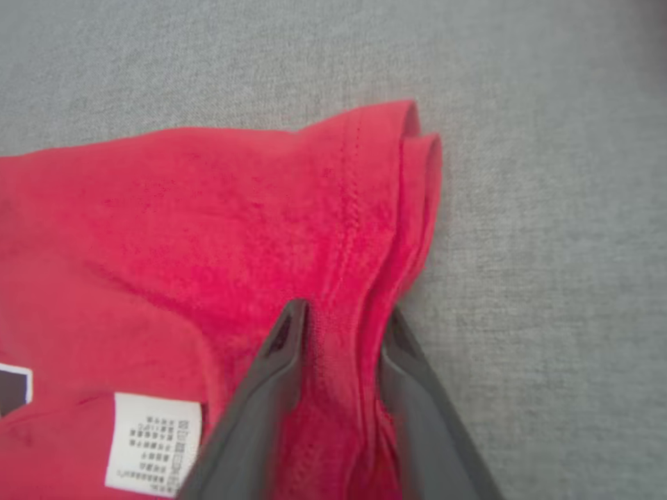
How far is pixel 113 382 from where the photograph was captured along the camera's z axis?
0.316ft

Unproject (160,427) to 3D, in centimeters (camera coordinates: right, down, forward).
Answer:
(-4.6, 4.7, 9.0)

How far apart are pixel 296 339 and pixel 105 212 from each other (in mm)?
81

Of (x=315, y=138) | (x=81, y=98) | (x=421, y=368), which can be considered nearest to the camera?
(x=421, y=368)

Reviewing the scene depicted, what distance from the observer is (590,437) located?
0.244ft

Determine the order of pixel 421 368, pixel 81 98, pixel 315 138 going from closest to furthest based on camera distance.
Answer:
pixel 421 368 → pixel 315 138 → pixel 81 98

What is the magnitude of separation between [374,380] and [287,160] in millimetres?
60

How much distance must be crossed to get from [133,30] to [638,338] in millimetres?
221

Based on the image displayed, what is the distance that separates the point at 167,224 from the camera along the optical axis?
10.5 cm

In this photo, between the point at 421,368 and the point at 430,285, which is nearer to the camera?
the point at 421,368

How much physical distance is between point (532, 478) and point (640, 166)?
0.258 ft

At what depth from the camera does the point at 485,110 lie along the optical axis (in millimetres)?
96

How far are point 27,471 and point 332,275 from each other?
113 millimetres

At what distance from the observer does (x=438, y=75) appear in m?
0.100

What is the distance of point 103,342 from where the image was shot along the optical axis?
0.099 meters

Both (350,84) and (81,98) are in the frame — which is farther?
(81,98)

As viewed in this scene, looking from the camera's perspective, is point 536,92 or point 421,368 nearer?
point 421,368

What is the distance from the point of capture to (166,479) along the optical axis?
8.6 centimetres

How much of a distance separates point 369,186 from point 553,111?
0.055m

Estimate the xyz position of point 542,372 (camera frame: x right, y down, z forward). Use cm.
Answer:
(5.0, 2.9, 8.0)

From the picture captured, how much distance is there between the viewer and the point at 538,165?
0.090 meters

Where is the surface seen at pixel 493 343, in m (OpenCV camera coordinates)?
(0.040, 0.023, 0.085)

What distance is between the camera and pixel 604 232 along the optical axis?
0.081 m
